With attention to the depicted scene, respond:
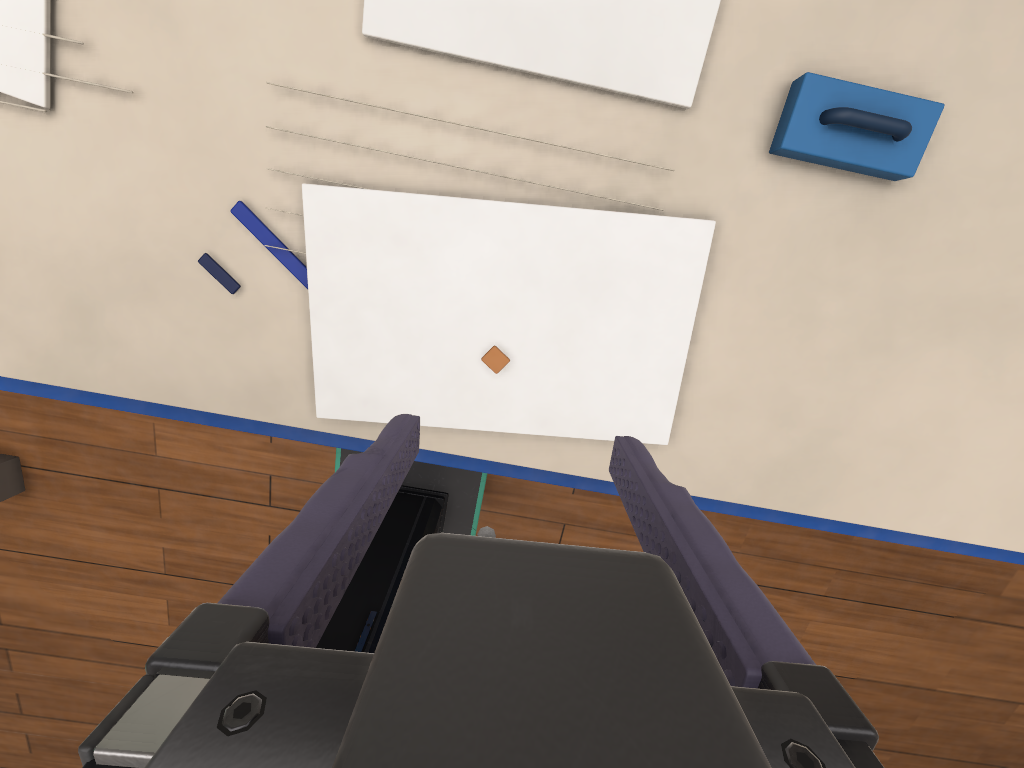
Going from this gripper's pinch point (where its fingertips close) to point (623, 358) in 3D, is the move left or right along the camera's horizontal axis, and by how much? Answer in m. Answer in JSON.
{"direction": "right", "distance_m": 0.117}

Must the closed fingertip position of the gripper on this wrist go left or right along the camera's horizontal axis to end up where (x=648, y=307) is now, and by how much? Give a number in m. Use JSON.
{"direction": "right", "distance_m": 0.139}

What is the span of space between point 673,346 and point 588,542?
1.136 metres

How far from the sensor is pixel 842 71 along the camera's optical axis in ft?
1.170

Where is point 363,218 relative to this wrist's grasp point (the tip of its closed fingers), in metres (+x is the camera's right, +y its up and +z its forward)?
(-0.146, 0.186, 0.216)

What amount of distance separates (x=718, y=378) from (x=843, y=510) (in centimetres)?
24.7

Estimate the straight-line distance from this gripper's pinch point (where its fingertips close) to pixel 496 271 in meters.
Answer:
0.268

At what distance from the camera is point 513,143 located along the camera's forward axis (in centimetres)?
37.4

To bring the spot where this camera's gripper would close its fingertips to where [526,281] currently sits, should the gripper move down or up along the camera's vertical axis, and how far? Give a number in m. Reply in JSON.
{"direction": "up", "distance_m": 0.129}

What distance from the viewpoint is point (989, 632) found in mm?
1490

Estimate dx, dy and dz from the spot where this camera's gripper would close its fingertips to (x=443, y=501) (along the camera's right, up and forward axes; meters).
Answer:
(-0.181, -0.283, 0.868)

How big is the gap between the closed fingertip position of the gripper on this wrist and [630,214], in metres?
0.307

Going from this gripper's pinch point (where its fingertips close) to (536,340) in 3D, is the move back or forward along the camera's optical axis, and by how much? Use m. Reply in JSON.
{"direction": "forward", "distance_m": 0.249}

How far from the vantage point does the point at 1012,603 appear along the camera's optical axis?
145.0 centimetres

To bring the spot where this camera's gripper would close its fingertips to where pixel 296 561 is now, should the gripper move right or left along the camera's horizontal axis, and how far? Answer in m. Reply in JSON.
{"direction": "left", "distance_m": 0.046}

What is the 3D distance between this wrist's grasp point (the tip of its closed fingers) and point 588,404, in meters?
0.282

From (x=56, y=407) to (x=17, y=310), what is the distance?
1233mm

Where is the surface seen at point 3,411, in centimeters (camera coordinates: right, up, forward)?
(-160.7, -8.7, 124.7)

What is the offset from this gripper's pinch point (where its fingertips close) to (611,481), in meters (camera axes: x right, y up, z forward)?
(0.119, -0.093, 0.311)

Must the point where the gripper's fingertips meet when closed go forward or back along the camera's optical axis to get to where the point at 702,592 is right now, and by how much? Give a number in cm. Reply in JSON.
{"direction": "back", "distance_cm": 8.0}
